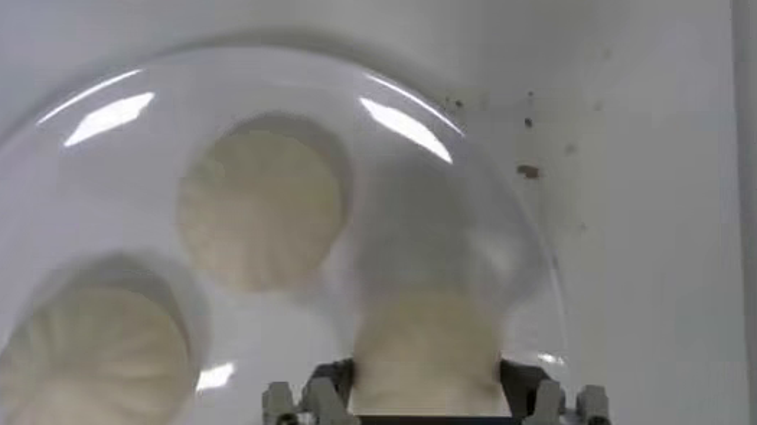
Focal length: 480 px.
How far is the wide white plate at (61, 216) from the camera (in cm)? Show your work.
Actual span ≈ 18.5 cm
Opposite edges: (121, 73), (259, 421)
Apparent span = √((259 - 121)² + (421 - 73)²) = 374 px
Distance from the camera = focal length · actual span / apparent span = 480 · 18.5 / 374 = 23.7 cm
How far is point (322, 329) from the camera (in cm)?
25.7
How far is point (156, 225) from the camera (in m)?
0.241
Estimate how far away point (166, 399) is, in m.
0.208
